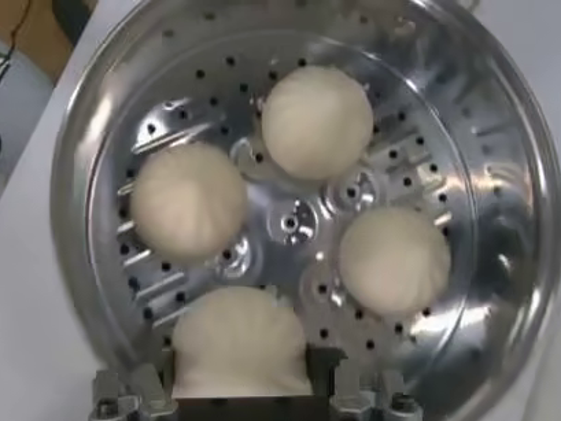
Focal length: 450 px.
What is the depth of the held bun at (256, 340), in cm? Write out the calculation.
Real size ≈ 6.9 cm
Edges: (172, 342), (306, 339)
Size in the image = √((306 − 172)² + (342 − 339)²) = 134 px
Distance = focal length × real size ÷ size in the image = 450 × 6.9 ÷ 134 = 23.2 cm
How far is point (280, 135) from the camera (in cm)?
29.4
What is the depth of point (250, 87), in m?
0.327
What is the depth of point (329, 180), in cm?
32.0
